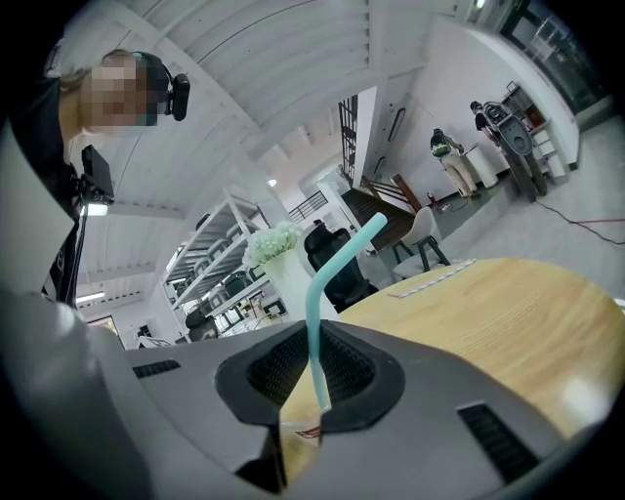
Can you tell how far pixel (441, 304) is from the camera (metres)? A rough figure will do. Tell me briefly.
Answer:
Estimated at 0.2 m.
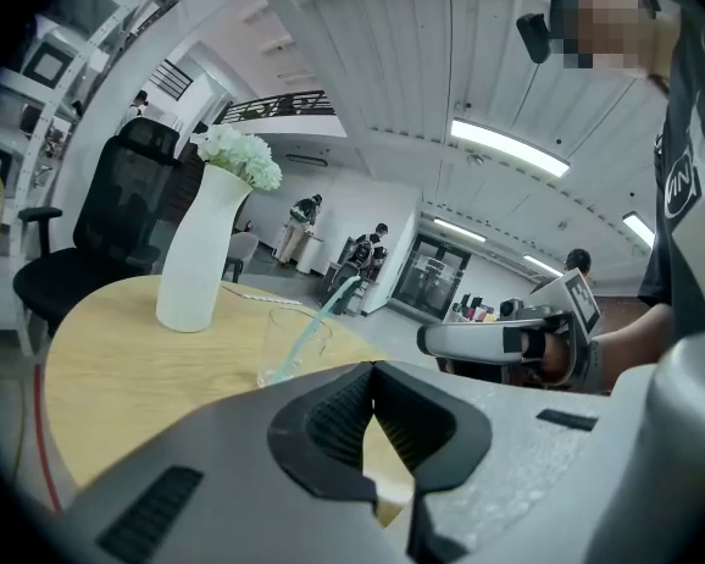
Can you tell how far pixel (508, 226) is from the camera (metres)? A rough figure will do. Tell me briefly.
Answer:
Estimated at 2.9 m.
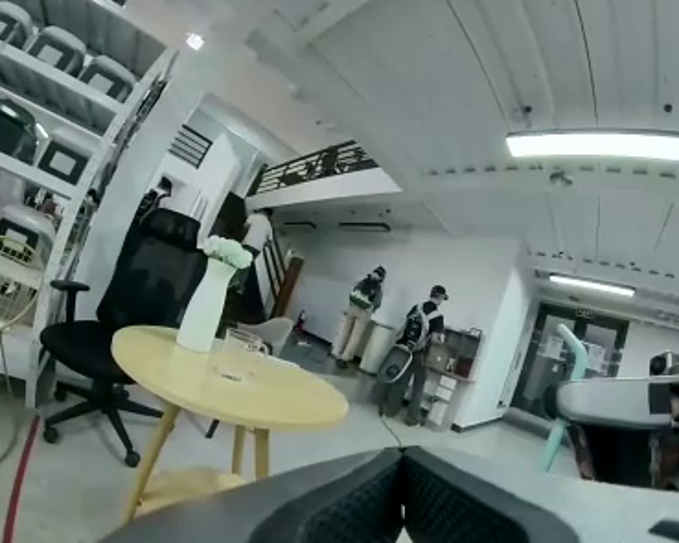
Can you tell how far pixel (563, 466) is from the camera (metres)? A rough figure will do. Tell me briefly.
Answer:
Estimated at 2.1 m.
